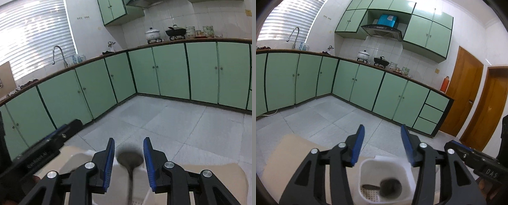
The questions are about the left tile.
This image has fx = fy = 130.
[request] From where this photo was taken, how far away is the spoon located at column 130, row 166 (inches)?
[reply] 4.5 in
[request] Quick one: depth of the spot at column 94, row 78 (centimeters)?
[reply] 157.5 cm
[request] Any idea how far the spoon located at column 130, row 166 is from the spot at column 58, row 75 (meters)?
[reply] 1.423 m
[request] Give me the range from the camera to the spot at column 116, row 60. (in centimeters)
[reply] 179.1 cm
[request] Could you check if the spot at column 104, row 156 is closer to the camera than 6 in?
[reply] yep
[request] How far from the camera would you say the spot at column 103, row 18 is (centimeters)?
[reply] 202.4 cm
